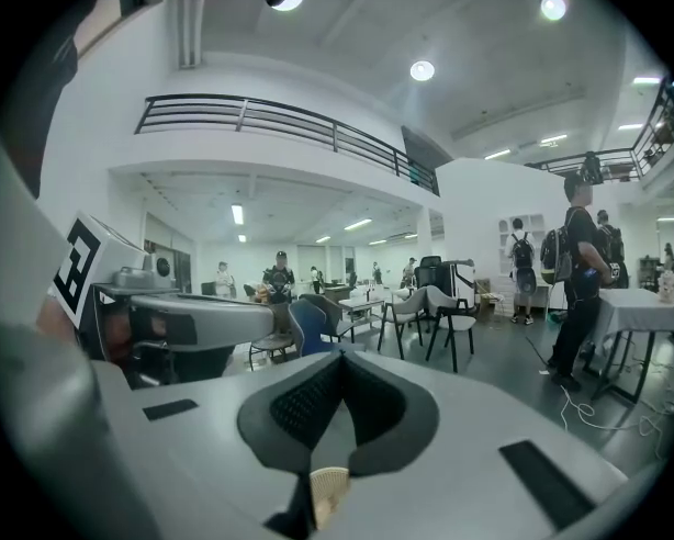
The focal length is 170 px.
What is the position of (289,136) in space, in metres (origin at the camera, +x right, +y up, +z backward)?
(-0.836, 2.290, -2.360)

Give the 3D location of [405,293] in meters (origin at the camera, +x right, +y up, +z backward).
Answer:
(1.498, -0.520, -3.457)

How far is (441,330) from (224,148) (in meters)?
4.195

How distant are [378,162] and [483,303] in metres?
3.921

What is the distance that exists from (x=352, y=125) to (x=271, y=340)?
4.484m

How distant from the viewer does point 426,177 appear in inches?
171.17

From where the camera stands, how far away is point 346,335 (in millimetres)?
2642

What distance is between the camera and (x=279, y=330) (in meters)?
1.814

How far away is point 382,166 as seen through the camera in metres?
3.422

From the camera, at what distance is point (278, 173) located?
2.245 meters

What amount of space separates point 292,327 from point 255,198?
3.297 m

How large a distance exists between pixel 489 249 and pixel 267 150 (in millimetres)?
4795

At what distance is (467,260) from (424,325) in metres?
1.511

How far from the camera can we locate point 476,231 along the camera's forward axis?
3.277 m

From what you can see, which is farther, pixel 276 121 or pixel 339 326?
pixel 276 121

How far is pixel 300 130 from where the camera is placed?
241.2 cm

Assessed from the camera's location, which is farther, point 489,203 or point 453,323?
point 489,203

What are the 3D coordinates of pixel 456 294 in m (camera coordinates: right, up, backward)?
(2.281, -0.479, -2.762)

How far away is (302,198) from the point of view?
3551 mm

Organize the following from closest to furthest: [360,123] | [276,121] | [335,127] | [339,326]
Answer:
1. [339,326]
2. [276,121]
3. [335,127]
4. [360,123]

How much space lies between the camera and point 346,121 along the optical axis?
3042 mm

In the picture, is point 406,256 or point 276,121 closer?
point 276,121

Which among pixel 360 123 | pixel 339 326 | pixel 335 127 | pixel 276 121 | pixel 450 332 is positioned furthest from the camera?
pixel 360 123
